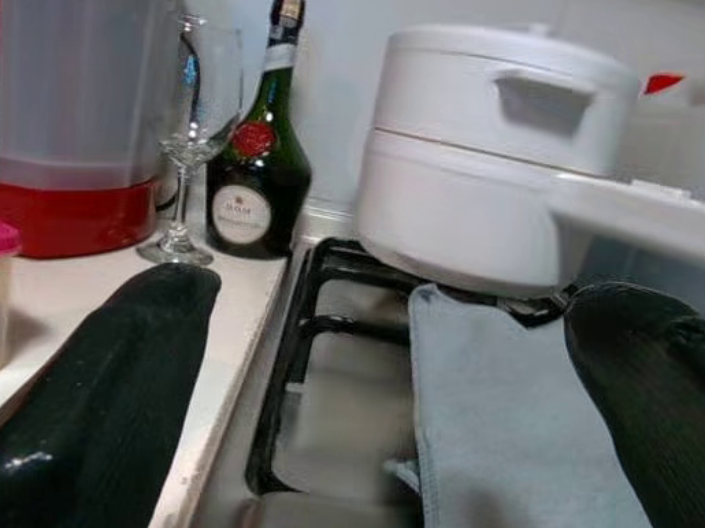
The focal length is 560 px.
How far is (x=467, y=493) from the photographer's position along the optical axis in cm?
17.8

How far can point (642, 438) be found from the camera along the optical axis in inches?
3.16

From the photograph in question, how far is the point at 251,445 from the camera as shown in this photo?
0.233 m

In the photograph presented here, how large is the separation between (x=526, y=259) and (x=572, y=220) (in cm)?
4.0

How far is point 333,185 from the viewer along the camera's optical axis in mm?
629

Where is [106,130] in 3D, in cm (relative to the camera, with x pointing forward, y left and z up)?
(42.7, 19.2, 10.4)

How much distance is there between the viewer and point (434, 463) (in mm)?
190

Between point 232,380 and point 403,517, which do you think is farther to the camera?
point 232,380

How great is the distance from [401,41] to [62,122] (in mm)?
257

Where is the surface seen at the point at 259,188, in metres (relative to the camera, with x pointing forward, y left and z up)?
(0.511, 0.086, 0.071)

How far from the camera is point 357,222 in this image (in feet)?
1.494

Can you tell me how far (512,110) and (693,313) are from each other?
0.997 feet

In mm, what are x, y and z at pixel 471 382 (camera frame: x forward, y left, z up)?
(251, -53, -53)

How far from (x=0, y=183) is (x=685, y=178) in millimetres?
539

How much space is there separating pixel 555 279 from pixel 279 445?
0.251 meters

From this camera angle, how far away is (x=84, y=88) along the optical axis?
15.84 inches

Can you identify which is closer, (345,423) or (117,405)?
(117,405)

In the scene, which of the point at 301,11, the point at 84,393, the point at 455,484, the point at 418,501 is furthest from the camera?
the point at 301,11

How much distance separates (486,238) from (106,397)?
34.0 cm

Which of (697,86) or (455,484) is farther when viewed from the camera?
(697,86)

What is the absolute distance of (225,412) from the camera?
27.5 cm

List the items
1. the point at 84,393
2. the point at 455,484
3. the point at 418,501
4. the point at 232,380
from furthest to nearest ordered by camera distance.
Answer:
the point at 232,380, the point at 418,501, the point at 455,484, the point at 84,393

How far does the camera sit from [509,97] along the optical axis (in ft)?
1.161
